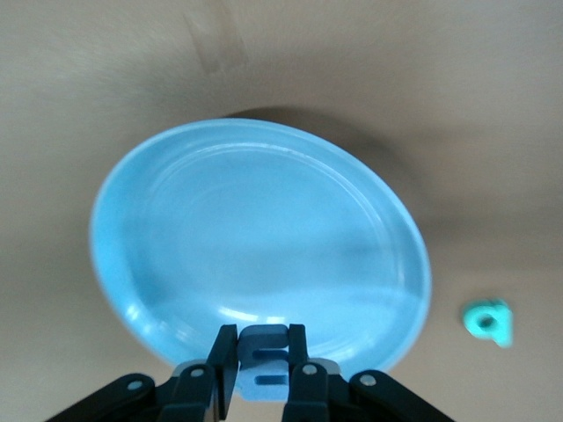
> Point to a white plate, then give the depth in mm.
Can't see any white plate.
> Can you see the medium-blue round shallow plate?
Yes.
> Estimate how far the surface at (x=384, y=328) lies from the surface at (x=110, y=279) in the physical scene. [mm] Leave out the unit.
175
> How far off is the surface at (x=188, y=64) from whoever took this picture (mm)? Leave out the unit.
167
